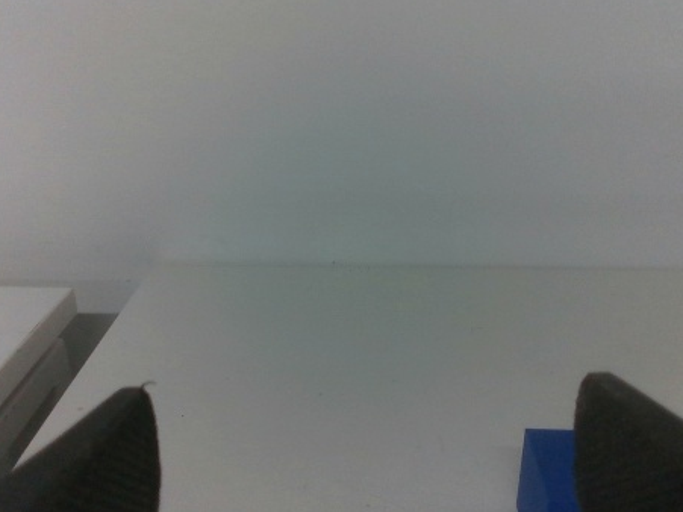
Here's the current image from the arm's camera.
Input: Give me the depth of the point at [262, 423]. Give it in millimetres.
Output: 433 millimetres
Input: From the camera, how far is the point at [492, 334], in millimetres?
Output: 535 millimetres
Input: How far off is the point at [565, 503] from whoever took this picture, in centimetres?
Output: 31.3 centimetres
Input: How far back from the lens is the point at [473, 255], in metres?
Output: 0.644 metres
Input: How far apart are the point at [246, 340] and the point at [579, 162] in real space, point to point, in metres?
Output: 0.328 metres
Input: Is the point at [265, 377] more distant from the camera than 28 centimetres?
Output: Yes
